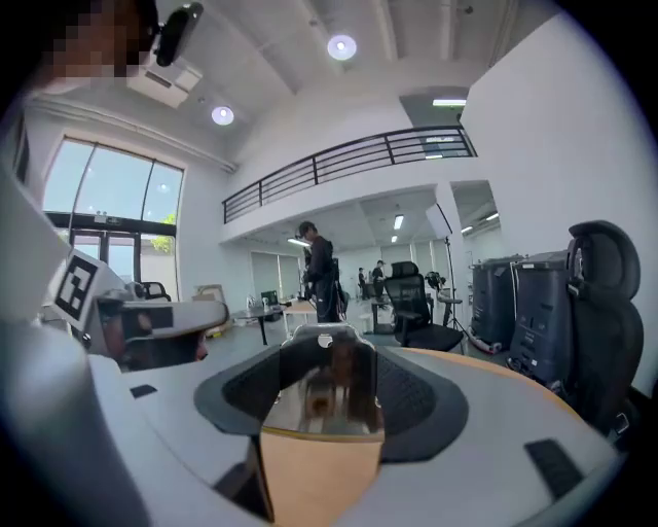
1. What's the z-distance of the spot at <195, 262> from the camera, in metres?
Around 3.224 m
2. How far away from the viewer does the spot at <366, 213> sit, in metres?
Around 3.708 m
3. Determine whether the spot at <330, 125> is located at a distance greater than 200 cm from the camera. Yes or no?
Yes
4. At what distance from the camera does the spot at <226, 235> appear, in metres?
Around 3.812 m
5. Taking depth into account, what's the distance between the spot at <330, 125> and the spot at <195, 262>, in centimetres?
Around 464.5 cm
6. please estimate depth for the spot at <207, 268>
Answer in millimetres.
Around 3495 mm
